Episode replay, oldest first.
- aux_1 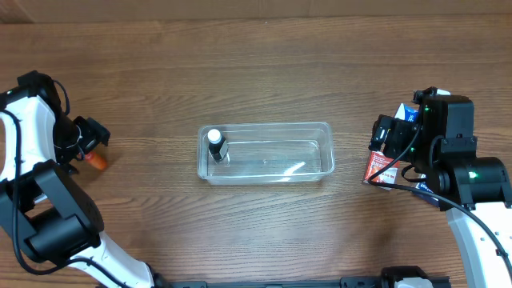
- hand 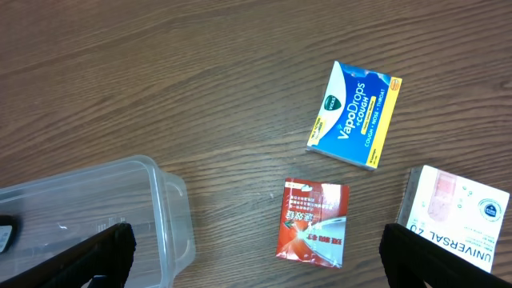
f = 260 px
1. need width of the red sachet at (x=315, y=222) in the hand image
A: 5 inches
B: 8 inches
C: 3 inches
C
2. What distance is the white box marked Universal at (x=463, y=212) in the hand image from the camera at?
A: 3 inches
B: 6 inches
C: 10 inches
C
